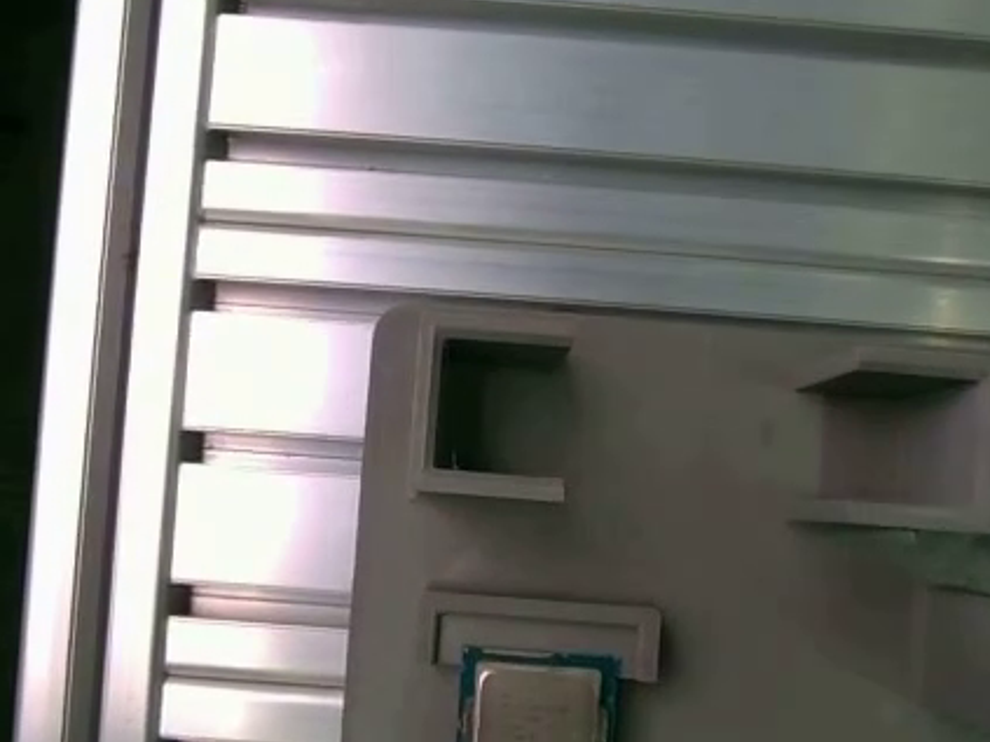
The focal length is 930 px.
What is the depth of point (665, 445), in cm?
23.5
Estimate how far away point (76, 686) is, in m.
0.24
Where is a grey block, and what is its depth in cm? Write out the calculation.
Position in the image: (459, 621)
Edges: (423, 627), (658, 645)
Size in the image = sqrt((658 - 423)^2 + (645 - 627)^2) = 236 px
Actual size ≈ 5.7 cm
Distance = focal length * actual size / size in the image = 930 * 5.7 / 236 = 22.5 cm
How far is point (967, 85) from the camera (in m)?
0.25
